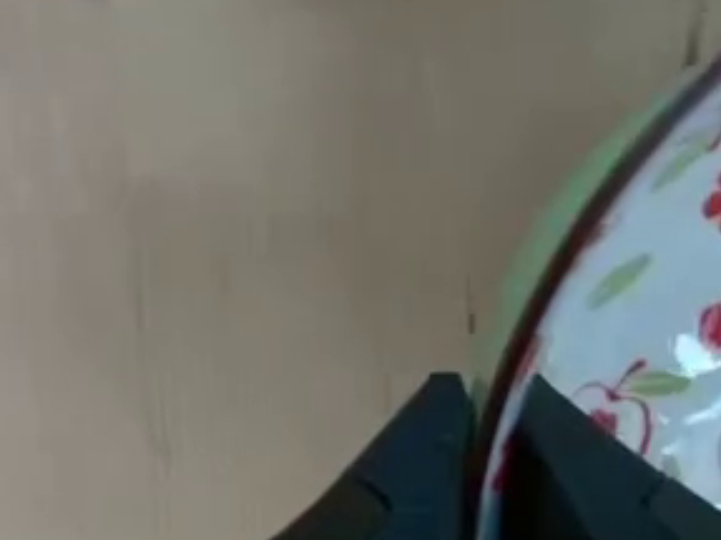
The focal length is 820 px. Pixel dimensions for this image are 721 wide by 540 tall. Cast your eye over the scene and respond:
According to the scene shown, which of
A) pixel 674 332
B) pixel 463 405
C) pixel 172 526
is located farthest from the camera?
pixel 172 526

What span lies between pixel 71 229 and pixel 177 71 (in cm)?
3.6

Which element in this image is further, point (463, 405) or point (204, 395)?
point (204, 395)

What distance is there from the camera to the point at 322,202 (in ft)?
0.504

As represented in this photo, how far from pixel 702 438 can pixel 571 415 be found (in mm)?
64

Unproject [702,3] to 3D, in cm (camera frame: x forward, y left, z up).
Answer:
(14.1, -6.1, 4.7)

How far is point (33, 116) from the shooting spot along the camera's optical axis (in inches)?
5.93

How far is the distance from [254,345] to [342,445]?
27 mm

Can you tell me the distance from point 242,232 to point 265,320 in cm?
1.8

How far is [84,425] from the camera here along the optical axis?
0.163m

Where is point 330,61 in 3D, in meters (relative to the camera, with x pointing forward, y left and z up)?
(0.147, 0.005, 0.037)

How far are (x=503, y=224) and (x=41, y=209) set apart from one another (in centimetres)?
8.7

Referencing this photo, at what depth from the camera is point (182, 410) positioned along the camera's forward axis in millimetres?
162

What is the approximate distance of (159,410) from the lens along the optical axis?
0.532ft

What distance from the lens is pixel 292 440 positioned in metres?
0.163

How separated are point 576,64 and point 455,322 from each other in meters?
0.053

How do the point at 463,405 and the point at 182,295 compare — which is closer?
the point at 463,405

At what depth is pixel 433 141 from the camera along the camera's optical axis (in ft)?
0.491

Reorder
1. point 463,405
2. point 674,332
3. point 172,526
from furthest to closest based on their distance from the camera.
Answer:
point 172,526, point 674,332, point 463,405

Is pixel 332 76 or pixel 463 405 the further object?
pixel 332 76

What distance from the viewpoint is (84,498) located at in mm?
166

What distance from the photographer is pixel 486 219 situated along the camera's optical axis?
0.499 feet

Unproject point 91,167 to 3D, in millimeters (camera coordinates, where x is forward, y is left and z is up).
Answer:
(153, 50, 19)
